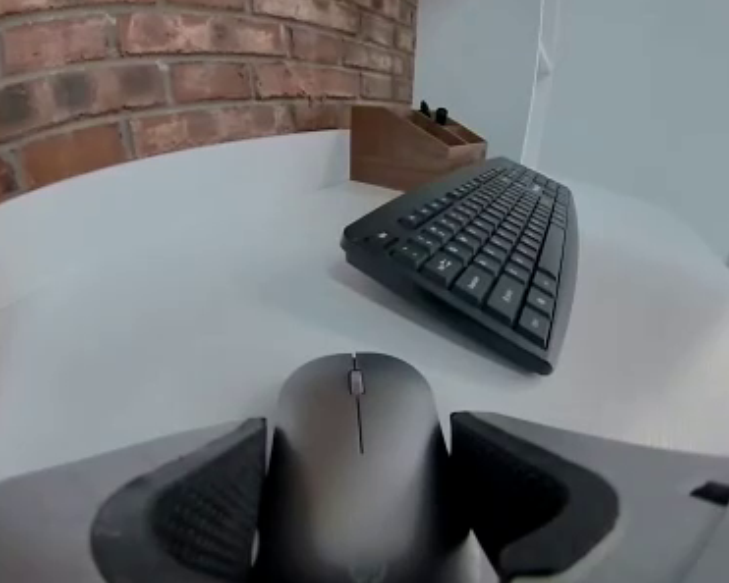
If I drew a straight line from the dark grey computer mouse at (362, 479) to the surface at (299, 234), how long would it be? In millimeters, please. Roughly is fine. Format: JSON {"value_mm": 232}
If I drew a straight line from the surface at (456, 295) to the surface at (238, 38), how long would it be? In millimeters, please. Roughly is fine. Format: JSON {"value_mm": 416}
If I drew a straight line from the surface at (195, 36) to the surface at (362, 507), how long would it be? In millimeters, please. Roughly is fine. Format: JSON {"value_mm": 448}
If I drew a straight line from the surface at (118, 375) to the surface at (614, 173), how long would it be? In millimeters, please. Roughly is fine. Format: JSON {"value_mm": 928}
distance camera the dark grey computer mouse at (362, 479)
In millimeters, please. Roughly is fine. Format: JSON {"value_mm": 80}
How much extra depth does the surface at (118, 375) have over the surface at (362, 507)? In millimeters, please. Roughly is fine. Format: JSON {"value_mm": 50}
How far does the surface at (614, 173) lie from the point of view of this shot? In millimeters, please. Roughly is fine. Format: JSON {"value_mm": 576}
